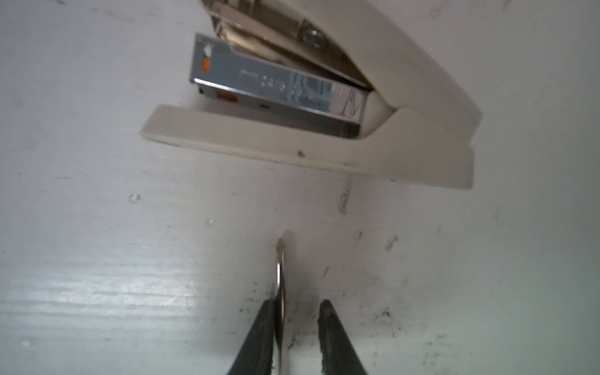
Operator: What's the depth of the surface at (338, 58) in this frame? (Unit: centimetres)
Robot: 6.8 cm.
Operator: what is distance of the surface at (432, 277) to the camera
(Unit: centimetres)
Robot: 11.2 cm.
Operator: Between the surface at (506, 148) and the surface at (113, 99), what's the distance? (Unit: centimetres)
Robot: 17.4 cm.
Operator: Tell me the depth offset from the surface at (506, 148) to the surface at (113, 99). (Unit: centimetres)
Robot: -3.6 cm.
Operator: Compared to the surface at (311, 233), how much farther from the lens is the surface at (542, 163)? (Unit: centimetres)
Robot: 2.1 cm.
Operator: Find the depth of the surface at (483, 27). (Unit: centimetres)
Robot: 10.1 cm.
